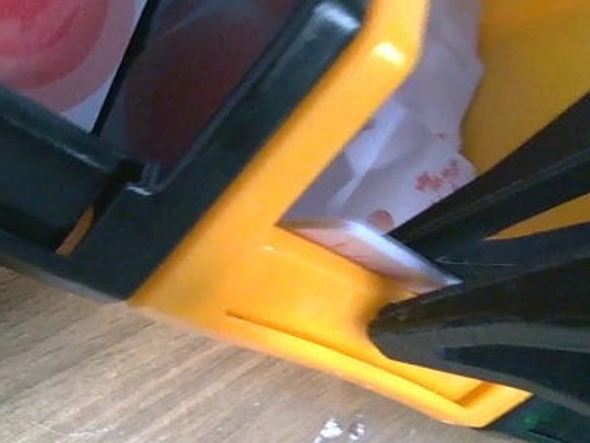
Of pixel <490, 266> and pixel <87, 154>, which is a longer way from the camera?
Pixel <490, 266>
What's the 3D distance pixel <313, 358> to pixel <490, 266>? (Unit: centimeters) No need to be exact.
5 centimetres
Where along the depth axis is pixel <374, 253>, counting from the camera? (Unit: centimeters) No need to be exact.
12 centimetres
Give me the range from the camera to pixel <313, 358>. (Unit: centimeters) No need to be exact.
14 centimetres
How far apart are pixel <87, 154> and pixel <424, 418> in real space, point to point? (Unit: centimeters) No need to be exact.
16 centimetres
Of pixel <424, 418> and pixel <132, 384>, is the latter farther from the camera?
Nope
